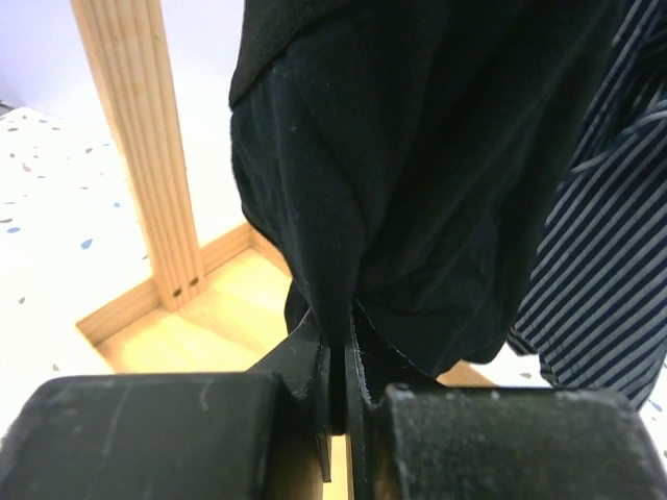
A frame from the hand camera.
the spot at pixel [33, 125] vs the spot at pixel [335, 380] farther: the spot at pixel [33, 125]
the spot at pixel [183, 119] minus the spot at pixel [329, 129] depth: 45.2 cm
the spot at pixel [121, 225] vs the spot at pixel [417, 193] farther: the spot at pixel [121, 225]
the spot at pixel [294, 335] observed depth: 10.3 cm
range the spot at pixel [329, 129] to the spot at pixel [335, 380]: 6.0 cm
spatial distance the spot at pixel [33, 125] to the spot at pixel [121, 225]: 28.4 cm
